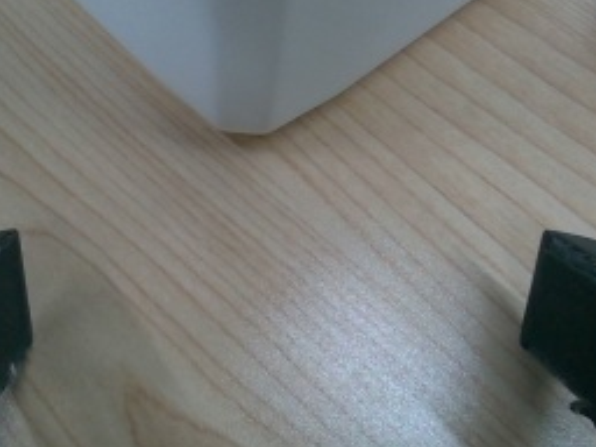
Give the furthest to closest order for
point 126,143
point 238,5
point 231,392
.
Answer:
point 126,143, point 231,392, point 238,5

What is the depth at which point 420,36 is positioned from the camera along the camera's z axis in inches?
5.03

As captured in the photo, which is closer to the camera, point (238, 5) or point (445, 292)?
point (238, 5)

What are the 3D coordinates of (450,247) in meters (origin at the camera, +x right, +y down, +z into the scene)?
(0.031, 0.005, 0.110)

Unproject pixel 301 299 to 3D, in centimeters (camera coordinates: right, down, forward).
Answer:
(0.0, 1.5, 10.1)

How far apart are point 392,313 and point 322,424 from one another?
0.025 metres

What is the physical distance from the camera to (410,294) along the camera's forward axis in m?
0.105

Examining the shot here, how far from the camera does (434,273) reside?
0.107 meters

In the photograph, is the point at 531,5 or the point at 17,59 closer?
the point at 17,59

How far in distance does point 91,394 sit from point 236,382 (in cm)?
2.7

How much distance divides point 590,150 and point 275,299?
0.081 m

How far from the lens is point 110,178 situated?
108 mm

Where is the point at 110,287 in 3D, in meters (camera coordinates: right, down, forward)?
(-0.038, 0.013, 0.098)

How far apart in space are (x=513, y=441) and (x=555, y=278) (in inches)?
1.30

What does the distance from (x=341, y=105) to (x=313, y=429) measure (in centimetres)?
7.3

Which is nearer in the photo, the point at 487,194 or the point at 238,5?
the point at 238,5

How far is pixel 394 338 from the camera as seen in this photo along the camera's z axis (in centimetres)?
10.0

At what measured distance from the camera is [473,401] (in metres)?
0.097

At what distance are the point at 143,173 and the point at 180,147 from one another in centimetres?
1.1

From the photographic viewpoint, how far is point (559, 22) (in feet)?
0.470

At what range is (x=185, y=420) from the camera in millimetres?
89

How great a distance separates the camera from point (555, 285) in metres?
0.082

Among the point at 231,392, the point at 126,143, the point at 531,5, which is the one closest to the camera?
the point at 231,392
